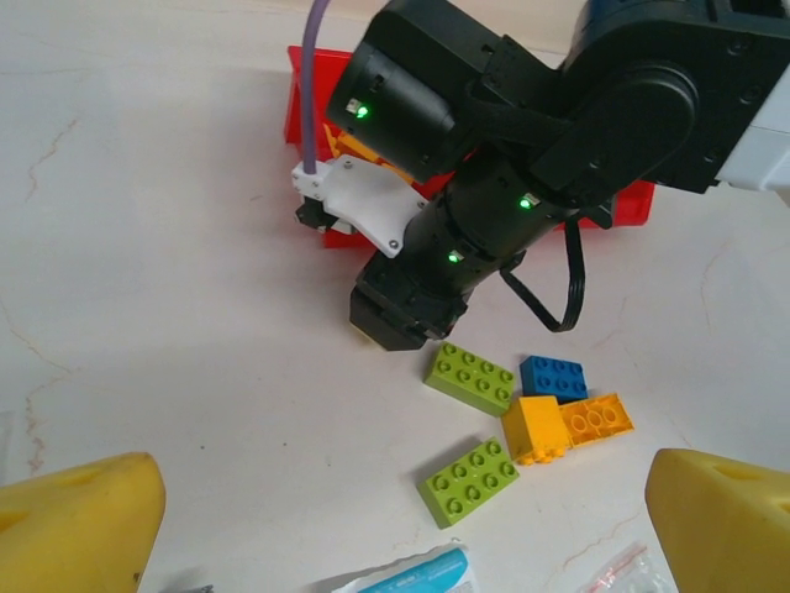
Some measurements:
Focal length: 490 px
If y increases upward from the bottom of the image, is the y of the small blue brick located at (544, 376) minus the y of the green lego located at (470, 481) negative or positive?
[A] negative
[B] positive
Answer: B
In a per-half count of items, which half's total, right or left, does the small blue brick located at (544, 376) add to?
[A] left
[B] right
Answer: B
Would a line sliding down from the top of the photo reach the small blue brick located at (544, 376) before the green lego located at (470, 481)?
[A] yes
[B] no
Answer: A
